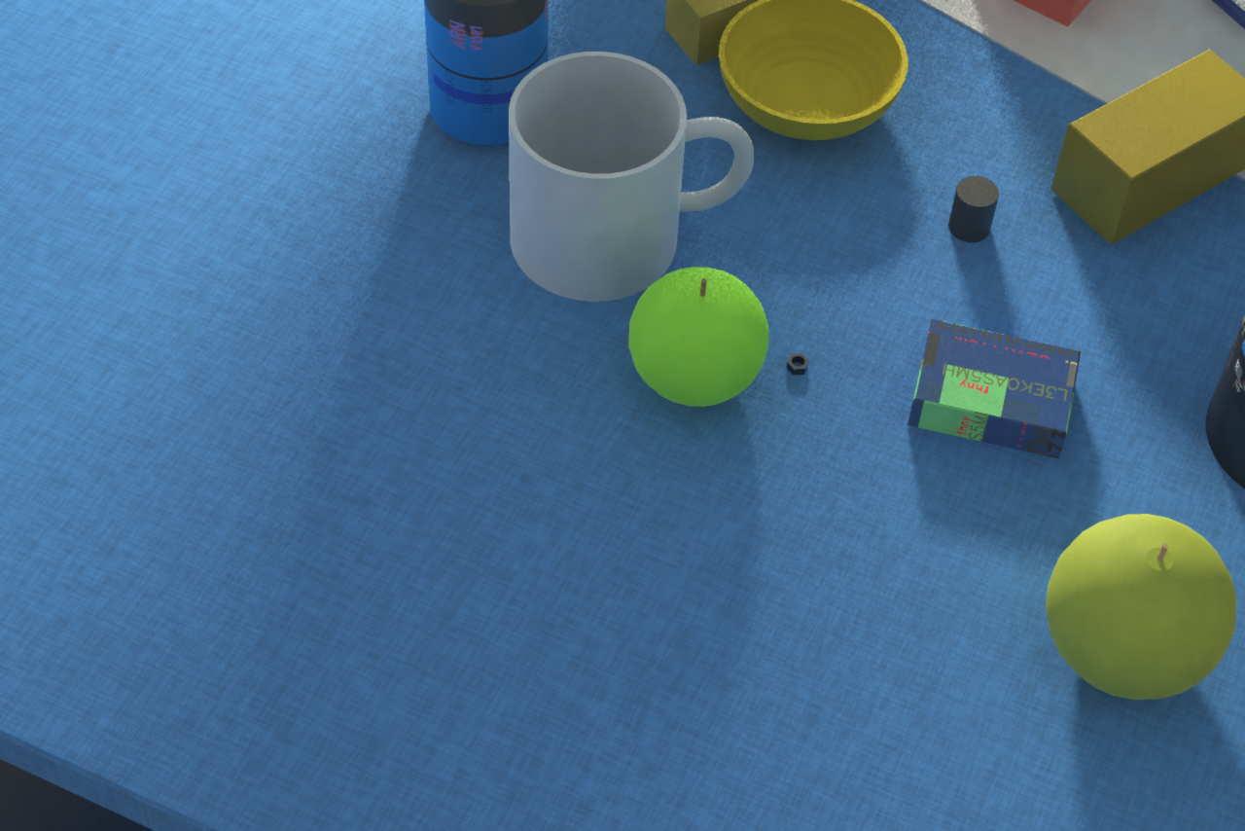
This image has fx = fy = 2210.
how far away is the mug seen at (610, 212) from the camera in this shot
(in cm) 105.8 centimetres
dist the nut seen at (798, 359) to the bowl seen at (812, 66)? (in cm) 20.5 centimetres
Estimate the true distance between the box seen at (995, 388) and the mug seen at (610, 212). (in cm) 20.2 centimetres
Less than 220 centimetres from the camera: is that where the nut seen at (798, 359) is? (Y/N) Y
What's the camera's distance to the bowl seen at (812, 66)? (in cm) 121.1 centimetres
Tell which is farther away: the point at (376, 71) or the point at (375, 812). the point at (376, 71)
